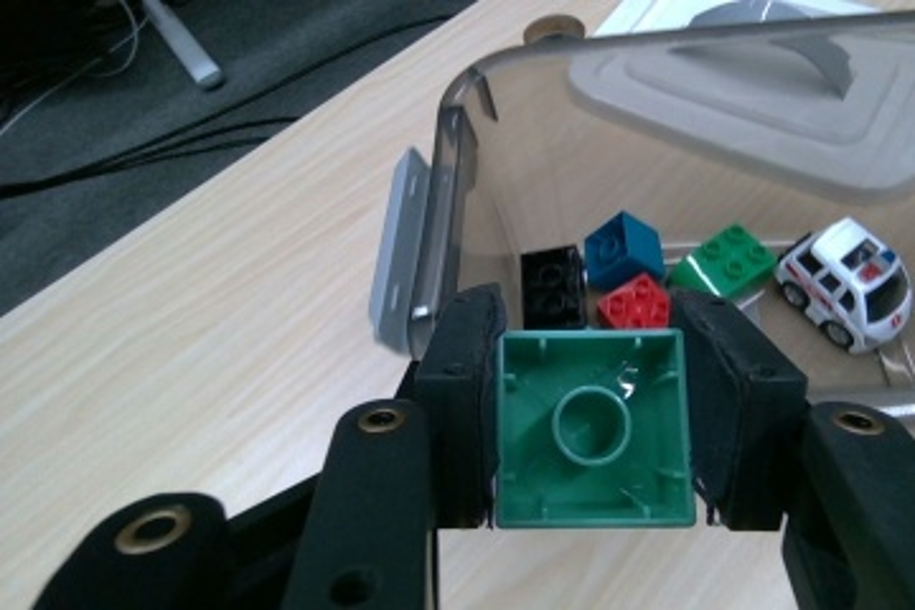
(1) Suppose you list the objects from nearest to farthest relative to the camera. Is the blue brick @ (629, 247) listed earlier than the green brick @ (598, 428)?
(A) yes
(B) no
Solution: (B)
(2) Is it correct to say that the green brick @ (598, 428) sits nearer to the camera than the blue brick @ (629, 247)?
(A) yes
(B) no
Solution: (A)
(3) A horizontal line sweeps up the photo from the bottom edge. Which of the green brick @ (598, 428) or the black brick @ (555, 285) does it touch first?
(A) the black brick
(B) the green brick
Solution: (B)
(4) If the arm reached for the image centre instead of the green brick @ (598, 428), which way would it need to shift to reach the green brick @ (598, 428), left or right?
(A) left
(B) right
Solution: (B)
